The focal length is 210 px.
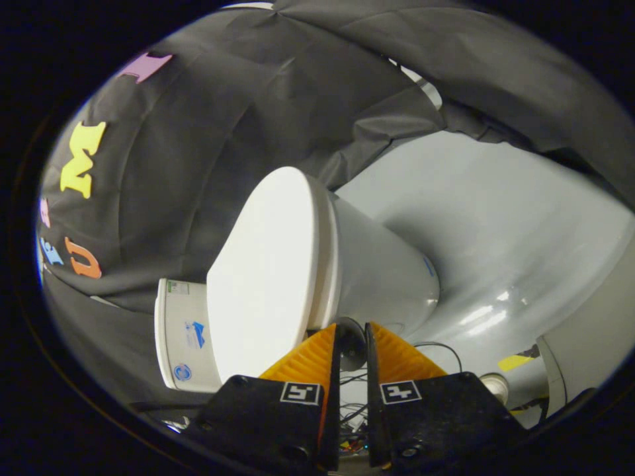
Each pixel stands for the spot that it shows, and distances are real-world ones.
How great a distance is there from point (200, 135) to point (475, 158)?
1015mm

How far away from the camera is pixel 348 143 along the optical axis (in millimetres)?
884

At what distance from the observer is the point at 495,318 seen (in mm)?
316

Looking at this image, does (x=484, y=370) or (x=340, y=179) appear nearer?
(x=484, y=370)

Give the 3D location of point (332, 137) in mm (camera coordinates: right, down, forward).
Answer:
(48, -516, 859)

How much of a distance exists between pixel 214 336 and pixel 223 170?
763 mm

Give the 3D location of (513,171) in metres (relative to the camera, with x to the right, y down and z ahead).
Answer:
(0.518, -0.219, 0.363)

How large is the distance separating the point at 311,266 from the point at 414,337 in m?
0.474

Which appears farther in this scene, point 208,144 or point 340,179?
point 340,179

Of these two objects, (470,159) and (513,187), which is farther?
(470,159)

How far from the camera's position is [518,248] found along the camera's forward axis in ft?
1.053

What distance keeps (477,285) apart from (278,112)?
97.8 cm

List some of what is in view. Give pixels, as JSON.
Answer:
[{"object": "bowl", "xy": [381, 270]}, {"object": "tank", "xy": [180, 334]}, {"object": "yellow tape strip", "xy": [513, 361]}, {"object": "thin cable", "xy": [438, 344]}]

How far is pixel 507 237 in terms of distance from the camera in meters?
0.355

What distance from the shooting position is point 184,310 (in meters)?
0.466

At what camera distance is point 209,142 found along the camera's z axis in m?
0.720

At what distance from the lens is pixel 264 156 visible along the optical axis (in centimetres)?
87.9

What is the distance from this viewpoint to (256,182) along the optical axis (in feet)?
3.131
